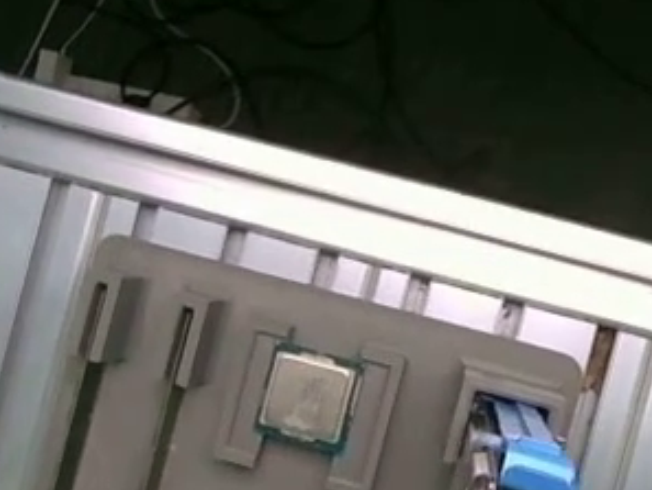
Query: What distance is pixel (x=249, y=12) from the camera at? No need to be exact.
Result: 124 centimeters
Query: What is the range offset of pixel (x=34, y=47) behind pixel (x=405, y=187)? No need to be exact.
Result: 94 centimeters
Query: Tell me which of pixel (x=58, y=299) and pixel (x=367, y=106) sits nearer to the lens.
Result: Pixel (x=58, y=299)
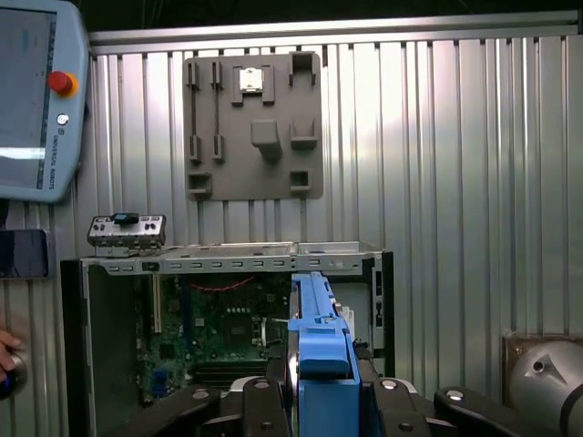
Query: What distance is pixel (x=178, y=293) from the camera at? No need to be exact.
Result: 54 centimeters
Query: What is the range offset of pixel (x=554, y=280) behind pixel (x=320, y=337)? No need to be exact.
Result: 40 centimeters
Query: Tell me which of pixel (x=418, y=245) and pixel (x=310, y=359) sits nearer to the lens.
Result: Pixel (x=310, y=359)
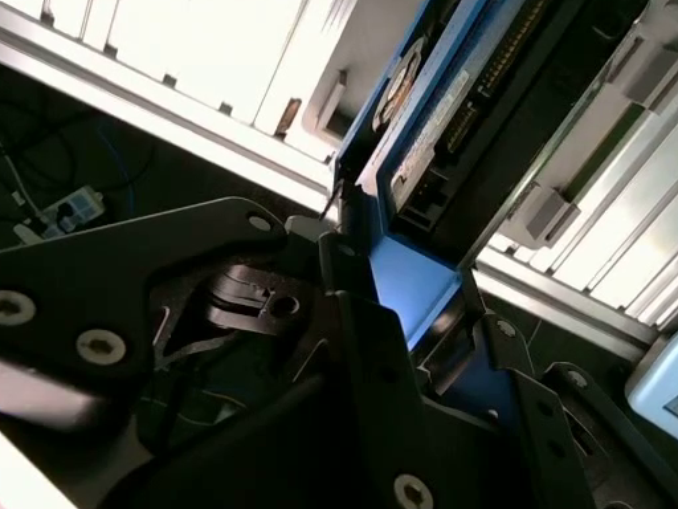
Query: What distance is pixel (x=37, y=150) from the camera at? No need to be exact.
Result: 122 centimeters
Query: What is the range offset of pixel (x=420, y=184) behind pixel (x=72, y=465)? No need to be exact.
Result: 6 centimeters
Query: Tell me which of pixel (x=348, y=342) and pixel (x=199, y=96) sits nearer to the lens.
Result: Pixel (x=348, y=342)
